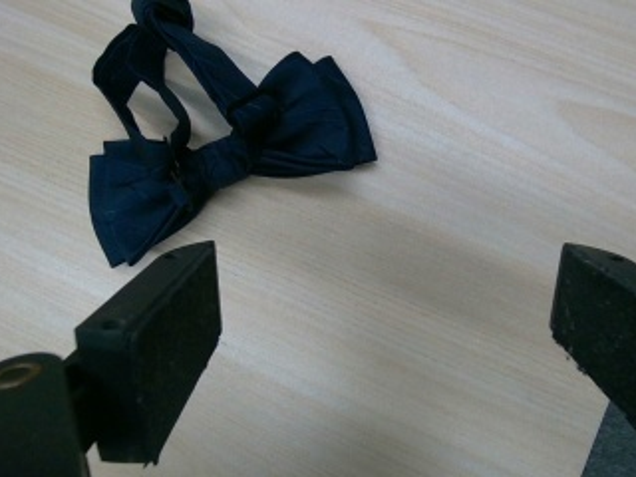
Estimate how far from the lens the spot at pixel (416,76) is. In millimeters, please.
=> 176 mm
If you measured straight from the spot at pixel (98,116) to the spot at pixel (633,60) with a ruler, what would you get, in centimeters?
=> 22.5 cm
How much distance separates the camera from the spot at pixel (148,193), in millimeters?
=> 174 mm
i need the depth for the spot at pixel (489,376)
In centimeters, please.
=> 16.4 cm
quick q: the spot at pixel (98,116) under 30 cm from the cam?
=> Yep
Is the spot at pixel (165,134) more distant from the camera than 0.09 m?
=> Yep
